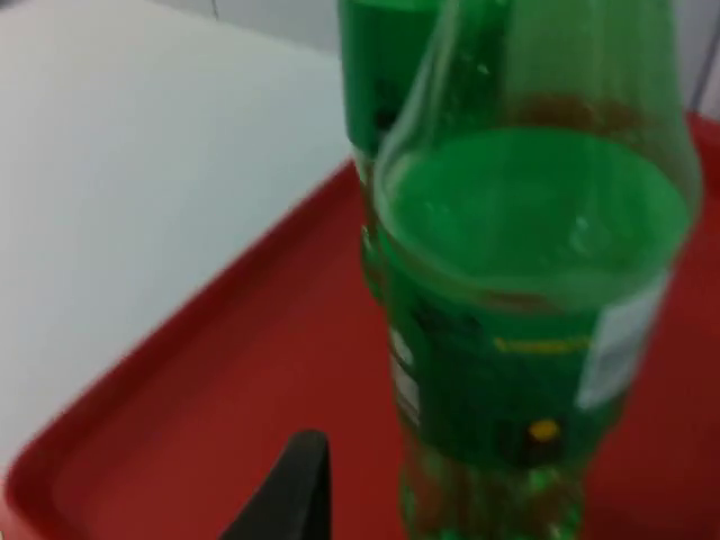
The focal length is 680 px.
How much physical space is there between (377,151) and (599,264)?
137mm

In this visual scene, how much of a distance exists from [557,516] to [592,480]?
0.06 metres

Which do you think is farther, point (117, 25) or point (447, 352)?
point (117, 25)

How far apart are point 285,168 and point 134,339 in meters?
0.14

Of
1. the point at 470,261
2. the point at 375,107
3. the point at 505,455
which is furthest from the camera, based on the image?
the point at 375,107

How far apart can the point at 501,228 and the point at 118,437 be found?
0.22 meters

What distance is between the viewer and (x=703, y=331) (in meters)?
0.30

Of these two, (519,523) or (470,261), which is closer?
(470,261)

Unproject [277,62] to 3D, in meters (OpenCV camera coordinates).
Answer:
(-0.060, -0.169, 0.512)

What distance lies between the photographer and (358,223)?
37.1 centimetres

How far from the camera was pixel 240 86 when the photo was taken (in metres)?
0.49

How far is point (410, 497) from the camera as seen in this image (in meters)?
0.23

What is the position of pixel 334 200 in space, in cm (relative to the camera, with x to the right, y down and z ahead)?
(-1.3, -4.9, 37.8)

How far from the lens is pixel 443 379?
0.491ft

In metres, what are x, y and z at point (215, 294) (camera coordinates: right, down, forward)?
(-0.069, 0.002, 0.331)

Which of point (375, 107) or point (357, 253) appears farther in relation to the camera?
point (357, 253)

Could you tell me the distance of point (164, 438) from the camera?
289mm

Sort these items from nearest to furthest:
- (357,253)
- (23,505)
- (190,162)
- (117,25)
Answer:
1. (23,505)
2. (357,253)
3. (190,162)
4. (117,25)

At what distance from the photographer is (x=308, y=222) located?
36.7 centimetres

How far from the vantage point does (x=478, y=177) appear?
13.7 centimetres

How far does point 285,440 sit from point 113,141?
0.27 meters

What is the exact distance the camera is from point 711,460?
26.1 cm

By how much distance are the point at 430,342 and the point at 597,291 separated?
35mm
